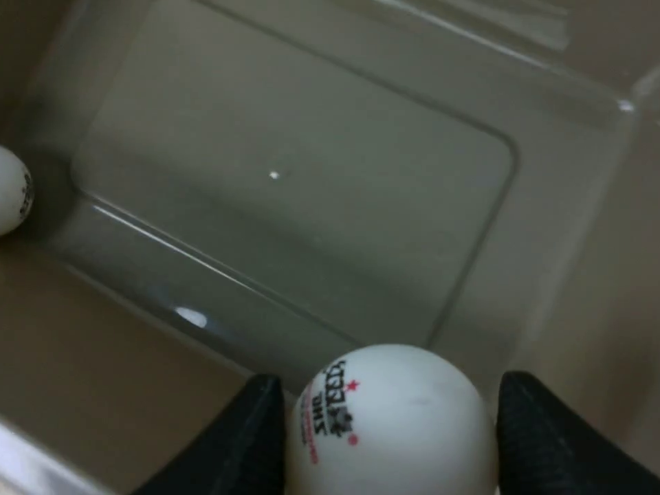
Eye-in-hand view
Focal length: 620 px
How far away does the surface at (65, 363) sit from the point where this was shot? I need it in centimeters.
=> 20.1cm
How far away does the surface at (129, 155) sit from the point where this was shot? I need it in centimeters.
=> 27.5cm
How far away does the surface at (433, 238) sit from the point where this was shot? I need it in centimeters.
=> 23.9cm
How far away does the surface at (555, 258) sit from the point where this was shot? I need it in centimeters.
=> 22.4cm
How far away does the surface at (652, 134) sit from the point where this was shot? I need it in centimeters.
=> 22.0cm
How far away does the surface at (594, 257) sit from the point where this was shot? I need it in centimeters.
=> 21.7cm
